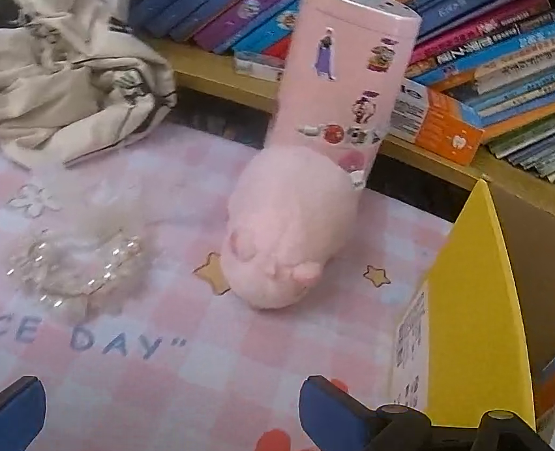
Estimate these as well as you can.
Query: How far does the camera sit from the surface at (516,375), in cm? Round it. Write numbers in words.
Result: fifteen centimetres
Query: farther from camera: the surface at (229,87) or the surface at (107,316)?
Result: the surface at (229,87)
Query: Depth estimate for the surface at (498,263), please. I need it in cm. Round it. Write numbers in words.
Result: nineteen centimetres
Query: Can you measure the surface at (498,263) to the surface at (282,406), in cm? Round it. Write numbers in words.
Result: thirteen centimetres
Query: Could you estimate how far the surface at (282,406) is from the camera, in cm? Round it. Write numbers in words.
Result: twenty-five centimetres
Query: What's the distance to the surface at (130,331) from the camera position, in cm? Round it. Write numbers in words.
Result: twenty-five centimetres
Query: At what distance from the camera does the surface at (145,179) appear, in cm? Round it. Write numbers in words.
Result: thirty-six centimetres
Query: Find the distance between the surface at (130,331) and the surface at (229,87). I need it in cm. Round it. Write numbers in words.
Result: twenty-six centimetres
